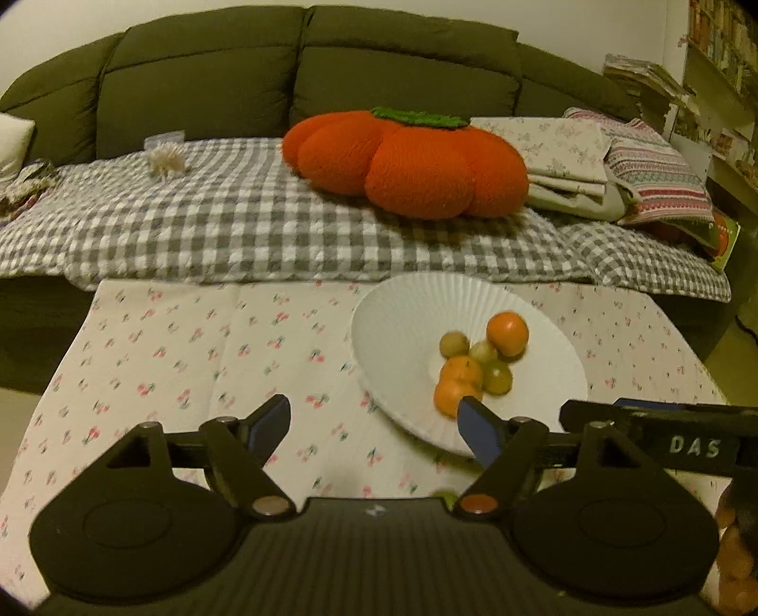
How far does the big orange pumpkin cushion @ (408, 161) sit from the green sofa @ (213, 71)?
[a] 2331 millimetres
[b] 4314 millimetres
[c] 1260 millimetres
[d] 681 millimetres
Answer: d
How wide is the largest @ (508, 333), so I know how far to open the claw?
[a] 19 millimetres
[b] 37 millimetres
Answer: b
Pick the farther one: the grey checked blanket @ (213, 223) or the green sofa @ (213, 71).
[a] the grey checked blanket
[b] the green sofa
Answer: b
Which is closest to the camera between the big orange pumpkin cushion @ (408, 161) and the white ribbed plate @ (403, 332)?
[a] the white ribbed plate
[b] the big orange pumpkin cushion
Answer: a
